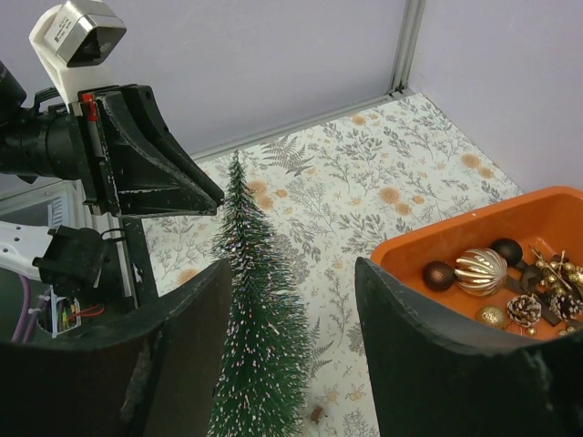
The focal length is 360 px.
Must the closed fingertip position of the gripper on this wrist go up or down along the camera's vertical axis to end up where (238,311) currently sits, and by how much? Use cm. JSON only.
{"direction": "down", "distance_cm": 3.8}

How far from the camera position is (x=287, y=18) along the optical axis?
0.687 m

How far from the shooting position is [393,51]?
0.846 m

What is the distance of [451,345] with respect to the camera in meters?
0.061

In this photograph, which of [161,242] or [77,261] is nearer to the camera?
[77,261]

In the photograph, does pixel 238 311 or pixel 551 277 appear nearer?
pixel 238 311

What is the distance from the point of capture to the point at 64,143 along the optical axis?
0.933 feet

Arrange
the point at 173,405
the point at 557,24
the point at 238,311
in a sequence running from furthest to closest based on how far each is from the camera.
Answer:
the point at 557,24, the point at 238,311, the point at 173,405

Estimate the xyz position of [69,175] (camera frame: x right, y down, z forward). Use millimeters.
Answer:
(-192, -40, 301)

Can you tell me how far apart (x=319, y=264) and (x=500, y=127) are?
448 mm

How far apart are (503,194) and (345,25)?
18.58 inches

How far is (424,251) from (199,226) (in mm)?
401

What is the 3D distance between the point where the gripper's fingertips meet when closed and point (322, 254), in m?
0.483

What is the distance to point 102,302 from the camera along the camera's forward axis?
1.881 feet

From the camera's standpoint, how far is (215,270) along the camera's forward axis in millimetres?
125

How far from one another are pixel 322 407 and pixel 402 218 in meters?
0.357

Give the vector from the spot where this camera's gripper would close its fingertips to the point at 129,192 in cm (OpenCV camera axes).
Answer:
(-13.5, -4.4, 14.5)

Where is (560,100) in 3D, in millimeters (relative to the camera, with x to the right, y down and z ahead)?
(423, -194, 561)

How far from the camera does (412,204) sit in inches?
26.88

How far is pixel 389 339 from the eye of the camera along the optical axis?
0.313ft

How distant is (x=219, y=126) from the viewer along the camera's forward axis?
81.9cm

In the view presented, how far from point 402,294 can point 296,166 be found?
26.14 inches

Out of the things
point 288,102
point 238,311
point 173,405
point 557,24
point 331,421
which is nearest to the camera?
point 173,405

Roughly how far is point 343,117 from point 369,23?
20.4cm

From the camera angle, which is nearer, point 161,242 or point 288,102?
point 161,242

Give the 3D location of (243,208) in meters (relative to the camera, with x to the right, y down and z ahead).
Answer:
(-0.032, -0.009, 0.226)

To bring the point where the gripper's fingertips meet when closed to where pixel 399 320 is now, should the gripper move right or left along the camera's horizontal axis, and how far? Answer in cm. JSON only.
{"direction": "right", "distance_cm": 2.7}
